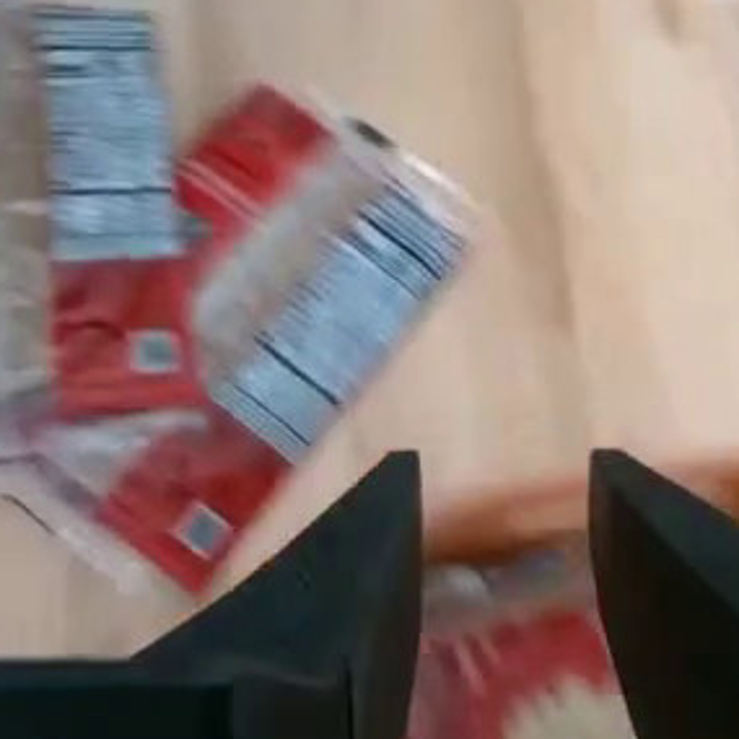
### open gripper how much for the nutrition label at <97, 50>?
3.8 cm

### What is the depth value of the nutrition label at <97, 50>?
30.9 cm

